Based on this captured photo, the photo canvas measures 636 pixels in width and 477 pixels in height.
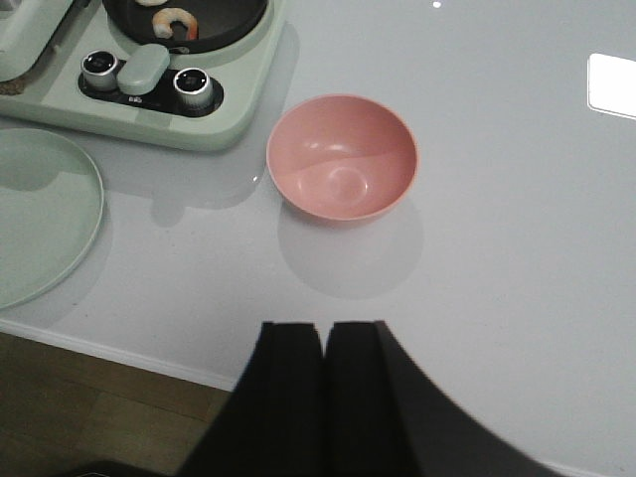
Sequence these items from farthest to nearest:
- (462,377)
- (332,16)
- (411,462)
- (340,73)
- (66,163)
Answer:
(332,16), (340,73), (66,163), (462,377), (411,462)

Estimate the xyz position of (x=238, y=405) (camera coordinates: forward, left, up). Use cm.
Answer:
(8.3, 1.3, -3.0)

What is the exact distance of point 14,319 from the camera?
409 millimetres

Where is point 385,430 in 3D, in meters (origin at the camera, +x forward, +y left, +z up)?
(0.078, -0.011, -0.032)

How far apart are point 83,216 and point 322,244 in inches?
8.60

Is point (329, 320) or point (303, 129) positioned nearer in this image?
point (329, 320)

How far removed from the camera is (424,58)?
0.562 metres

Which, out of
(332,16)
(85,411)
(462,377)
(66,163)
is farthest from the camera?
(85,411)

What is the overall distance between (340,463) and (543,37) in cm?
63.1

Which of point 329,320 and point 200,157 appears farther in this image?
point 200,157

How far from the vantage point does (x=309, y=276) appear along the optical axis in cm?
43.7

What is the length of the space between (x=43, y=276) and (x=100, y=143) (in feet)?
0.479

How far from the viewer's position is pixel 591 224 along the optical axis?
46.8cm

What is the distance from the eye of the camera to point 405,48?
56.8 cm

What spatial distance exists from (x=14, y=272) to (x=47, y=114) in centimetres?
14.5

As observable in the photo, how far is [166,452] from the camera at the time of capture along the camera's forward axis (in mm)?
1006

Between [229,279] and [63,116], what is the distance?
212 millimetres

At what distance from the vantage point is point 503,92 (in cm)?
54.1

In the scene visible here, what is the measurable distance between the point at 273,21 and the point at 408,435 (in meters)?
0.491

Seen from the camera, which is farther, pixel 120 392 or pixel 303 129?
pixel 120 392

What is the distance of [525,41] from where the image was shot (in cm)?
57.9

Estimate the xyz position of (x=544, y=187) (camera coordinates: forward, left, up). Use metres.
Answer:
(0.485, -0.226, 0.039)

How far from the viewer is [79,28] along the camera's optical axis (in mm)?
483
